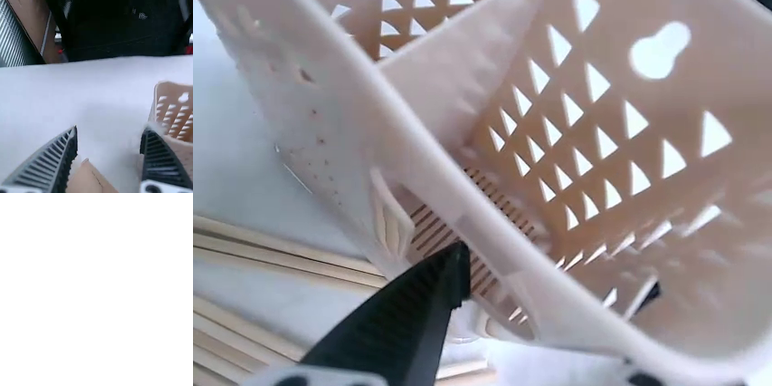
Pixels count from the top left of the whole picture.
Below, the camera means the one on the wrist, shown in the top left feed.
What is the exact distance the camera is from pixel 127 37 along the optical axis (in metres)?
0.605

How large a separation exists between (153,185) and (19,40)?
1.207 metres

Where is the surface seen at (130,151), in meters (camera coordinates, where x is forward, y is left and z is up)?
(0.333, -0.061, -0.099)

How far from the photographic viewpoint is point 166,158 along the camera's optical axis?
93 millimetres

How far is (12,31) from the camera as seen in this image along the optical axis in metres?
1.039

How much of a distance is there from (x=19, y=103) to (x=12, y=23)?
2.718ft

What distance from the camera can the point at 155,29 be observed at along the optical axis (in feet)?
1.953

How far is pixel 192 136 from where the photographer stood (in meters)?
0.282

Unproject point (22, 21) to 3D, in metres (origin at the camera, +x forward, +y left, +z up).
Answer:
(1.042, 0.431, 0.434)

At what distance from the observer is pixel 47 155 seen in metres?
0.096

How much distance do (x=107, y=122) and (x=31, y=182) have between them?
0.958ft

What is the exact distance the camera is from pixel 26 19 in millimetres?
1055

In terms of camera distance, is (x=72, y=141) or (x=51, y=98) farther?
(x=51, y=98)

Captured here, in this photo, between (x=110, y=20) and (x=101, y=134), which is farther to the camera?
(x=110, y=20)

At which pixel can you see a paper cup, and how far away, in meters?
(89, 178), 0.251 meters

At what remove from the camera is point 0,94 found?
42.1 cm

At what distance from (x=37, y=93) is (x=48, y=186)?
360 mm

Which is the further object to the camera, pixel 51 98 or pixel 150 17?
pixel 150 17
